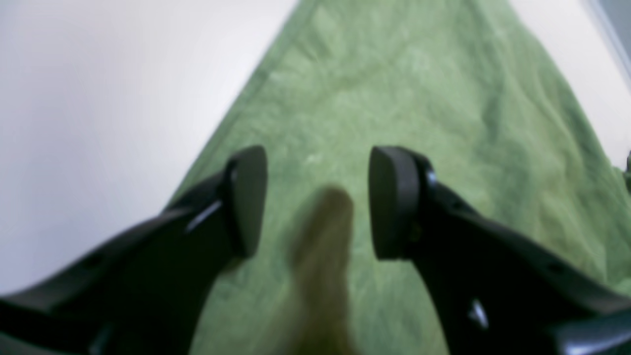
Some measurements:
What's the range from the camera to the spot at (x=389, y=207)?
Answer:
90 millimeters
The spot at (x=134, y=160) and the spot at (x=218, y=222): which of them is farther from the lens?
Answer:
the spot at (x=134, y=160)
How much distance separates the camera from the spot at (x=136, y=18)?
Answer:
122 millimeters
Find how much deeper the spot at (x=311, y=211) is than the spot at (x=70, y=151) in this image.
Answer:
38 millimeters
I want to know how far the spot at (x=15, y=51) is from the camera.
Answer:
101 millimeters
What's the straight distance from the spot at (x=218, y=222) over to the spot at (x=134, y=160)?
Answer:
56 millimeters
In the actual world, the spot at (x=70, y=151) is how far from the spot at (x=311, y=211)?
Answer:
103 millimeters
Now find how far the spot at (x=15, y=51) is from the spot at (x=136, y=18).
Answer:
47 millimeters
